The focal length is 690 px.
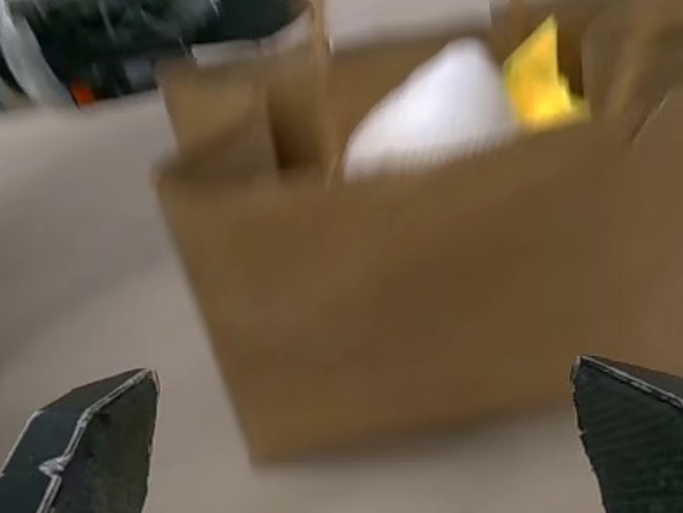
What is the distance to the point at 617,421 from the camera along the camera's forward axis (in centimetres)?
9.0

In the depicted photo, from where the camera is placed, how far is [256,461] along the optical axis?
28.9 cm

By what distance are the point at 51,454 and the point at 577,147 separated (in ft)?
0.586

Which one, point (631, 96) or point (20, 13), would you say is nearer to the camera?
point (631, 96)

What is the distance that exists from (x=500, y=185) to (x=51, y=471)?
167 mm

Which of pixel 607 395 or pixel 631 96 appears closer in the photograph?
pixel 607 395

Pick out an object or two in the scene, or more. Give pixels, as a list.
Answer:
- paper bag [485,239]

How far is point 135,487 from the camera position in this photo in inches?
3.44

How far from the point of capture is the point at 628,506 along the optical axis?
3.37 inches

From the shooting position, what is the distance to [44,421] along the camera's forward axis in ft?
0.239

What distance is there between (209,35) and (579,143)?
19.2cm

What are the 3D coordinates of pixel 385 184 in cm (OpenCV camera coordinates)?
(1.2, -2.0, 20.1)

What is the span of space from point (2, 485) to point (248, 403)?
8.17 inches

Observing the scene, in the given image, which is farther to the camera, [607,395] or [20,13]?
[20,13]

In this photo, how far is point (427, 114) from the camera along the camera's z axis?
24.0cm

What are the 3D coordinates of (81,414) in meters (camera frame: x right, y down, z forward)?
(-0.029, 0.018, 0.074)

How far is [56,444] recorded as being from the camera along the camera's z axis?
68 millimetres

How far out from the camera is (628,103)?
0.207m
